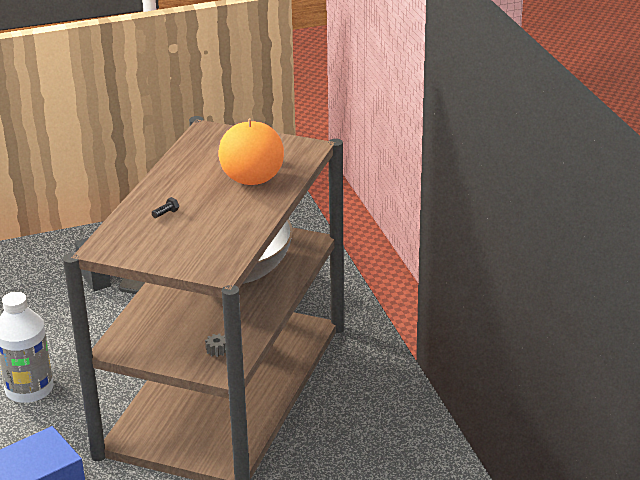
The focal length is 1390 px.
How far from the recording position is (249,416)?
1782mm

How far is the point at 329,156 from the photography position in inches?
69.98

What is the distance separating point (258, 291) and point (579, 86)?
48.4 centimetres

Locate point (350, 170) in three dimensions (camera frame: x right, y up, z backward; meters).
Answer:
(0.076, 0.173, -3.474)

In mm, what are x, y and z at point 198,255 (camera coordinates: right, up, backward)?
(-138, -18, -1578)

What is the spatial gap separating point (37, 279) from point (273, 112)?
48.5cm

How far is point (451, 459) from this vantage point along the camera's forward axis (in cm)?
172.9

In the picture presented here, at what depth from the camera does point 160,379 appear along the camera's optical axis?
5.359 feet

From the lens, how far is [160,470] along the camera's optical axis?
1.718 meters

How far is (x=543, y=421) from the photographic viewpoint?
2.064 m

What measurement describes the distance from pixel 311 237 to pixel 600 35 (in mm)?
2569

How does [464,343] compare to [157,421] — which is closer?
[157,421]

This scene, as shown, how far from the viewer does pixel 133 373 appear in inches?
64.71

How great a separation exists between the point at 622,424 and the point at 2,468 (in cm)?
78.7

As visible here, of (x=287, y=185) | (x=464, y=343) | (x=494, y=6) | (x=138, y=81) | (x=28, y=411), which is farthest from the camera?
(x=464, y=343)

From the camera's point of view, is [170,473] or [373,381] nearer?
[170,473]

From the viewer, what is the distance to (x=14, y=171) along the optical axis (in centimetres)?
218.8
